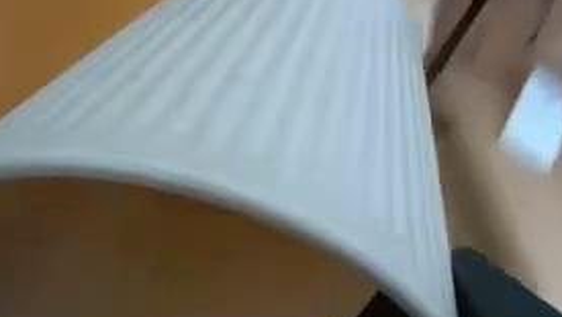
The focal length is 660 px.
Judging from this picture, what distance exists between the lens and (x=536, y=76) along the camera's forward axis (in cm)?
36.0

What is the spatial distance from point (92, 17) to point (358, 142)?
0.525 feet

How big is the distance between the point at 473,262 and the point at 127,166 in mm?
51

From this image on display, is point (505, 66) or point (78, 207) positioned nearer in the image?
point (78, 207)

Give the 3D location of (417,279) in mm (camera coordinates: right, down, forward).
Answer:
(16, 14, 77)

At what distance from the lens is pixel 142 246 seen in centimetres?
13.9

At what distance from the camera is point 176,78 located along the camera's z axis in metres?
0.095

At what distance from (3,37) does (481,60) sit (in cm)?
25.4

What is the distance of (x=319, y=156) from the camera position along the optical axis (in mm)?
87

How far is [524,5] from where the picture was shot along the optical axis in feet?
1.130

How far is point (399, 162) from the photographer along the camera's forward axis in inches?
3.86

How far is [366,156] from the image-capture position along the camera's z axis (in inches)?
3.66

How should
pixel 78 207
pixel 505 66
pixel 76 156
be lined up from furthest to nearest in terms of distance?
pixel 505 66 → pixel 78 207 → pixel 76 156

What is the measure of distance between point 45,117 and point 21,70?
0.173m

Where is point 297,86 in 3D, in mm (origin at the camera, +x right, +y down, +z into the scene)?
(3, -11, 99)

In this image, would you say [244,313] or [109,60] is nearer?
[109,60]

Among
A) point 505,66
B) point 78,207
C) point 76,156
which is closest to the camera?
point 76,156

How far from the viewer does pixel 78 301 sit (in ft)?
0.426

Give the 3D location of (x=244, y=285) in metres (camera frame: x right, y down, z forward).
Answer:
(-0.007, 0.027, 0.141)

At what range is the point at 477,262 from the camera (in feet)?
0.313

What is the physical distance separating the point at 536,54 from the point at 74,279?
301 mm

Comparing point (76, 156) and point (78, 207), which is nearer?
point (76, 156)

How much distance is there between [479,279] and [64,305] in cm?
7.8
